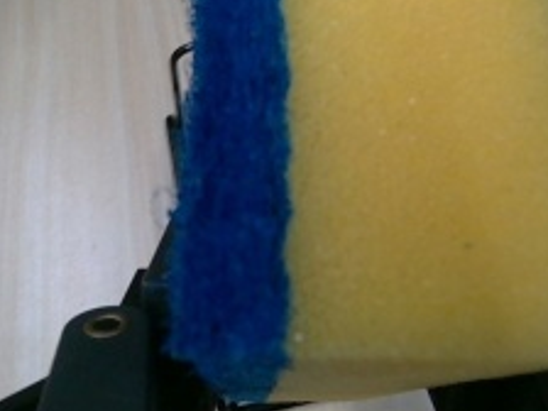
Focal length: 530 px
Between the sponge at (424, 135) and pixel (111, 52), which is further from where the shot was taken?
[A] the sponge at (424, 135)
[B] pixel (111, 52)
B

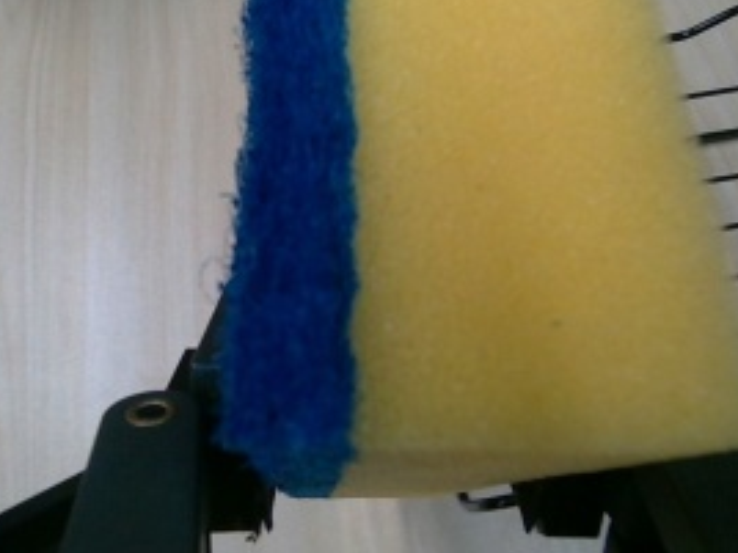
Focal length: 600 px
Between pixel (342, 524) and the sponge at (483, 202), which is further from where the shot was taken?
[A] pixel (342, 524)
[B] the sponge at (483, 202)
A

